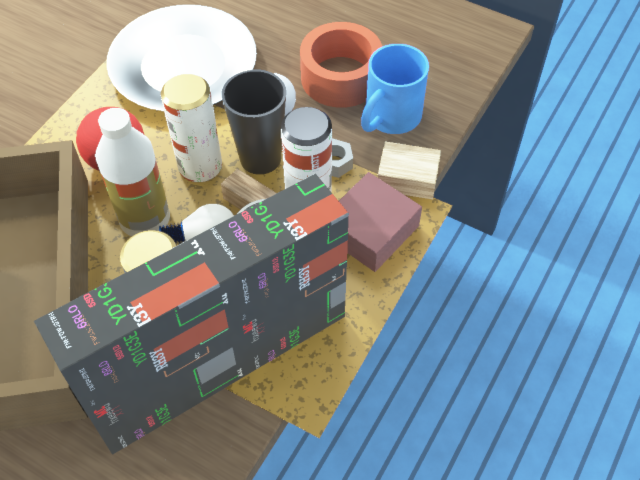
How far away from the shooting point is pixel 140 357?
71.0 centimetres

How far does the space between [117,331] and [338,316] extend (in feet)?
0.916

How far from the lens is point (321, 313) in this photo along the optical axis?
0.855 metres

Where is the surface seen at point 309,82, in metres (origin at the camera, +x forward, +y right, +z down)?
(1.053, -0.013, -0.197)

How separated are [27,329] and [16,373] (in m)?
0.050

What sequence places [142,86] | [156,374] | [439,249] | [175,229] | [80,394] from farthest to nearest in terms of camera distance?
[439,249] > [142,86] > [175,229] > [156,374] > [80,394]

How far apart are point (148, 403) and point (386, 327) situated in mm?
845

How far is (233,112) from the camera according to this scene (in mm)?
907

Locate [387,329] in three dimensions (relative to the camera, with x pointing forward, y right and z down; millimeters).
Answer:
(1573, 126, 167)

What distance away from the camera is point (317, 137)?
860 millimetres

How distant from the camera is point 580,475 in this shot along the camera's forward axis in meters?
1.418

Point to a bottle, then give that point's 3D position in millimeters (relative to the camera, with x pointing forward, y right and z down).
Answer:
(131,174), at (860, -193, -67)

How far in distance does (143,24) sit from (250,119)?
1.031ft

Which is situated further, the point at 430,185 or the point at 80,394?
the point at 430,185

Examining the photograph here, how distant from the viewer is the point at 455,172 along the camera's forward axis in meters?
1.596

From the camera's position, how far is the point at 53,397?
2.576 feet

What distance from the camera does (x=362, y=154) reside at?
40.19 inches

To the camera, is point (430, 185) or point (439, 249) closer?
point (430, 185)

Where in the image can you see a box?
[203, 312]
